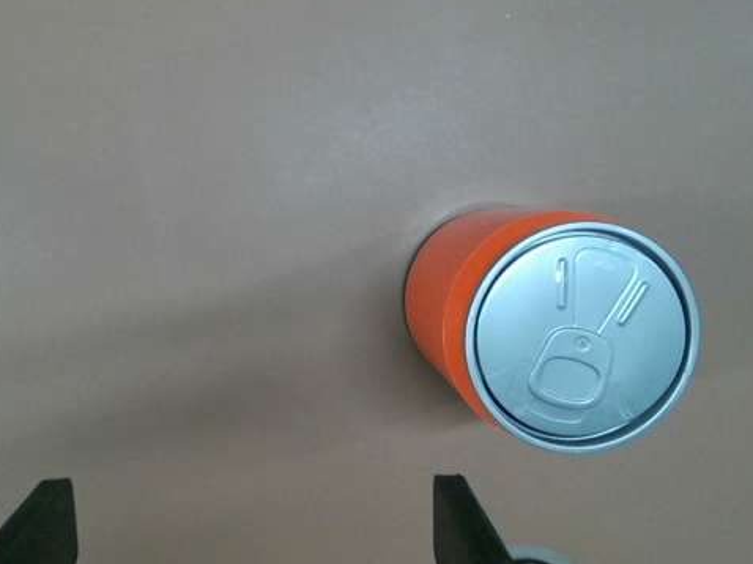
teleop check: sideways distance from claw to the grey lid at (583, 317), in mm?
Right by 215 mm
